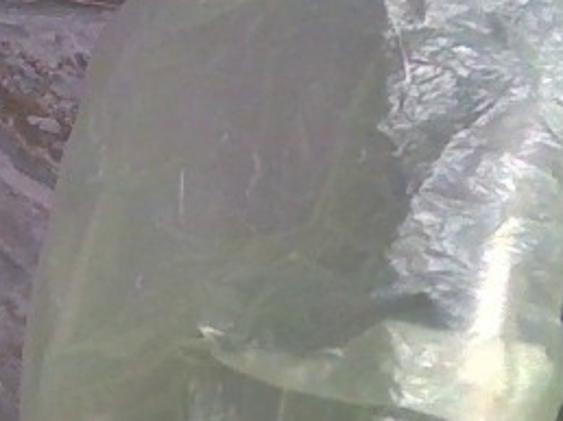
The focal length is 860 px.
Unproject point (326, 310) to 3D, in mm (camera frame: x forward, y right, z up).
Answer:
(76, 4, -9)

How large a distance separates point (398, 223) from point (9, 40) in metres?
0.370

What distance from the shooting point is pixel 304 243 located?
0.265 ft

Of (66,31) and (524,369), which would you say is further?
(66,31)

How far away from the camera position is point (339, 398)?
71 millimetres

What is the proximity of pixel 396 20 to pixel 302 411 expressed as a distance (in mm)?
40

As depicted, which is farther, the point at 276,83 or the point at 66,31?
the point at 66,31

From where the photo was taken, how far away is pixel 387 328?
2.90 inches

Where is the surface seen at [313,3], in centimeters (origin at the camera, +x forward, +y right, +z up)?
(9.2, 0.3, 2.2)

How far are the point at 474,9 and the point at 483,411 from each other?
0.042 metres

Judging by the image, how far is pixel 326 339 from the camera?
2.92 inches

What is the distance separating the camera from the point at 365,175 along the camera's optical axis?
8.2 cm

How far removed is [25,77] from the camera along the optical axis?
40.7 cm

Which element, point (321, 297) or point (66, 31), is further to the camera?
point (66, 31)

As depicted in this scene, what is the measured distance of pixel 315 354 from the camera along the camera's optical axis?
0.074 m

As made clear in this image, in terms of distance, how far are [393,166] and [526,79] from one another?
0.018m

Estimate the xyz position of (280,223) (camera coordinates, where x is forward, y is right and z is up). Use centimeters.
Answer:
(8.3, 0.0, -0.1)

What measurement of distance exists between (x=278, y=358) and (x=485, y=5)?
0.143 feet

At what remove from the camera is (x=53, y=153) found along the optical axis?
0.398 metres

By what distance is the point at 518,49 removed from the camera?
0.090 metres
